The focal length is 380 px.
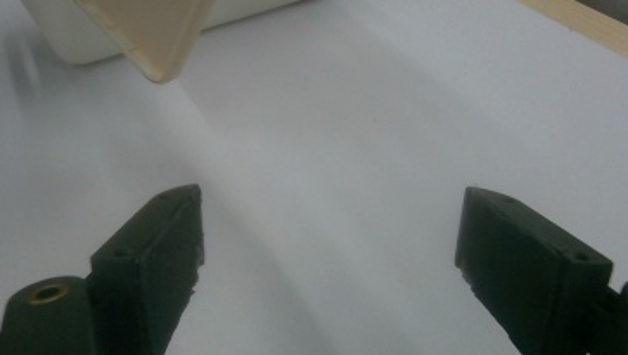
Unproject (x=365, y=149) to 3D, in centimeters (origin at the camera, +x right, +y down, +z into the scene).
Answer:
(3.3, -1.8, 24.2)

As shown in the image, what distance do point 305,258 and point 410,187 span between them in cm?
7.7

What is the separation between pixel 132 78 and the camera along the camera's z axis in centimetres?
27.9

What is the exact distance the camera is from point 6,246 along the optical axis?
0.636ft

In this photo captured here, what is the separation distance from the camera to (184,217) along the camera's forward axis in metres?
0.086

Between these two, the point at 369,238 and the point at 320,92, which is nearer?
the point at 369,238

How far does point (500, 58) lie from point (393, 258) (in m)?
0.201

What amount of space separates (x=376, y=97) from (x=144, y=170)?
0.164m

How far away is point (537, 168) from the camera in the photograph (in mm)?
235

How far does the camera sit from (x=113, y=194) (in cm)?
21.6

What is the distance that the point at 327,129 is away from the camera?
0.253 meters

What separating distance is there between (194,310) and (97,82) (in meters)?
0.197

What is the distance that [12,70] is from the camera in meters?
0.280

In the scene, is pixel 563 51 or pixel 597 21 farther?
pixel 597 21

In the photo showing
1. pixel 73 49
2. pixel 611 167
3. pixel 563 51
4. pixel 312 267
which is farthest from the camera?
pixel 563 51

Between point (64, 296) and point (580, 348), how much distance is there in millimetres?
91

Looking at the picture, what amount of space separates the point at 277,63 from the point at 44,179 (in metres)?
0.179

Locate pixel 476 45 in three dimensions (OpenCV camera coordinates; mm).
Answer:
(132, -107, 312)

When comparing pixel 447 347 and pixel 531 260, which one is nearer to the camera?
pixel 531 260

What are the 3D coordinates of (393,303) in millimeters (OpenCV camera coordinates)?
(38, 61, 184)

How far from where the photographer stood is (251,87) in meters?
0.276

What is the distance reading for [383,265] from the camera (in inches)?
7.70

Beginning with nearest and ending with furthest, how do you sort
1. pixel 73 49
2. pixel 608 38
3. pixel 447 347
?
pixel 447 347, pixel 73 49, pixel 608 38
